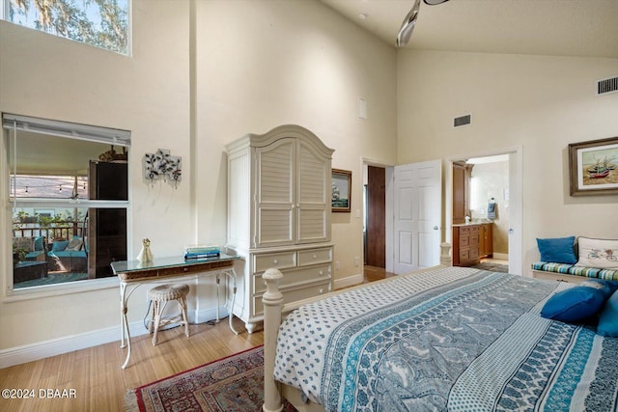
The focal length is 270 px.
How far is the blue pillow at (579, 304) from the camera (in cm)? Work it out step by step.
Edge pixels: (540, 313), (617, 287)
Actual span ≈ 39.1 cm
Apparent span = √((617 - 540)² + (313 - 287)²) = 81 px
Distance from the camera = focal length · actual span / apparent span = 270 · 39.1 / 81 = 130.3 cm
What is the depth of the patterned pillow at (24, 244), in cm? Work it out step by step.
Edge pixels: (13, 244), (34, 244)
Actual span ≈ 17.7 cm
Apparent span = 34 - 13 = 21 px
Distance from the camera = focal length · actual span / apparent span = 270 · 17.7 / 21 = 227.6 cm
